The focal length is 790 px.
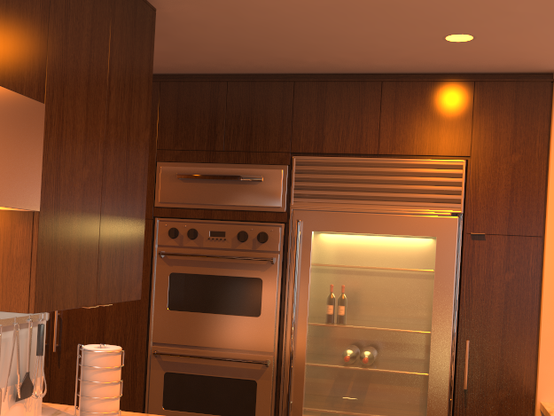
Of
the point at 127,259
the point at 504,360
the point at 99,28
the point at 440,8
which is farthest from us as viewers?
the point at 504,360

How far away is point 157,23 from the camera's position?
11.7ft

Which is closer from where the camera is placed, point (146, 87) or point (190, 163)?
point (146, 87)

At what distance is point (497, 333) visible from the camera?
4.09 m

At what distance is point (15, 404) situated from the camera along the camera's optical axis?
278 centimetres

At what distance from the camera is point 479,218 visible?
4150mm

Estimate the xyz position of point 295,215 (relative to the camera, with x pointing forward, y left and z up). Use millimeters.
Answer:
(4311, -100, -45)

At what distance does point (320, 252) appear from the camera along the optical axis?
4.30m

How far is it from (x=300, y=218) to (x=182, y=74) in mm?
1094

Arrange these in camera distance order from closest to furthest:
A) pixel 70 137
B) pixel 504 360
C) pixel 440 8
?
pixel 70 137 < pixel 440 8 < pixel 504 360

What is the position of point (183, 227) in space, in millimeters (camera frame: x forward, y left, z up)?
(4444, 534, -111)

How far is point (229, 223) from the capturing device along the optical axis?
4.40m

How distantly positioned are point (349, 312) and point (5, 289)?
90.9 inches

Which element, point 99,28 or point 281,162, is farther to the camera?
point 281,162

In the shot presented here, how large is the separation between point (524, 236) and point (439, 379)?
33.8 inches

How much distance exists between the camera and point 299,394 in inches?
167

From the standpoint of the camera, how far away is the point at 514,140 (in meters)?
4.15

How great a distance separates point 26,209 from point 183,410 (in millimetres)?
2450

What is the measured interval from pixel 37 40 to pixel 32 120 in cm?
23

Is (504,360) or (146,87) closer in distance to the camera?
(146,87)

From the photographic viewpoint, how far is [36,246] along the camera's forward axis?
229cm

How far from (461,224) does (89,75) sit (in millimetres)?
2275

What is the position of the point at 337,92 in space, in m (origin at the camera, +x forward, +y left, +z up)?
(4.34, -0.32, 0.62)
